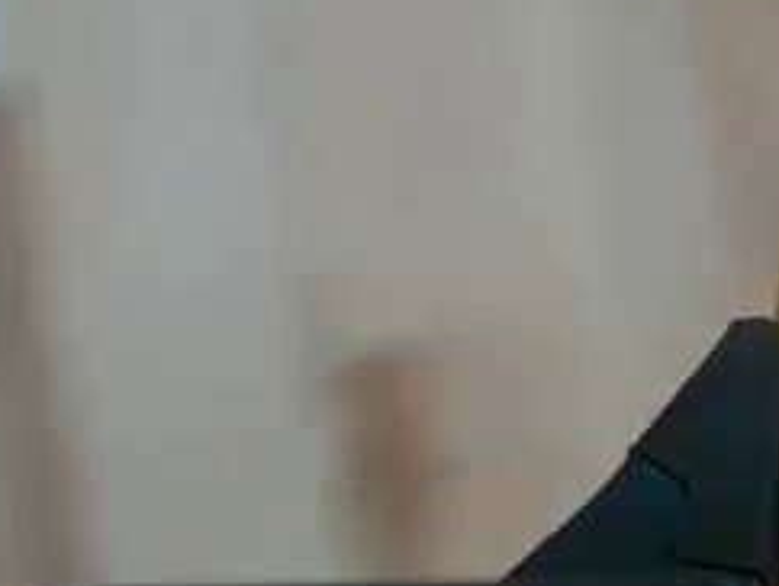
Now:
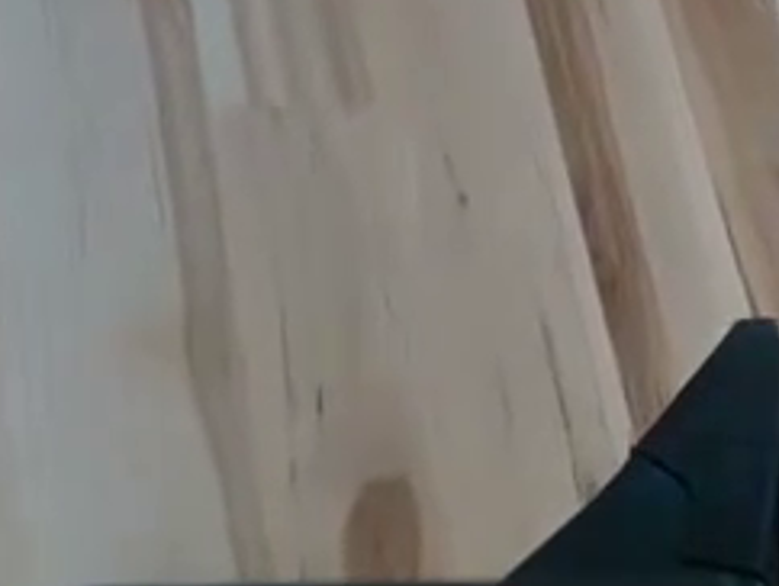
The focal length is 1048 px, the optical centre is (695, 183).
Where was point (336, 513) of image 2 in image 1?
out of view
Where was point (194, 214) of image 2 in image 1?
out of view
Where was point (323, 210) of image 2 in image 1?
out of view
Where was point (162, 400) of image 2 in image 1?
out of view
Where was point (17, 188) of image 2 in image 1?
out of view
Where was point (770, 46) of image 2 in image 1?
out of view
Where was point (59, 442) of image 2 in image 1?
out of view
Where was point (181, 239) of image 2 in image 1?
out of view
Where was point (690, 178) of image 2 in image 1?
out of view
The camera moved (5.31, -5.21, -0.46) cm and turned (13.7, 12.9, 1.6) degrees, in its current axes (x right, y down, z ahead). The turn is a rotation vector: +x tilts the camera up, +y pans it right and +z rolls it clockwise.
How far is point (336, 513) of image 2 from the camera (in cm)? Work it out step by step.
In image 1: out of view, so can't triangulate
Depth ≈ 22.5 cm
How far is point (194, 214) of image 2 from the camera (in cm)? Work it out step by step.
In image 1: out of view, so can't triangulate
Depth ≈ 23.5 cm
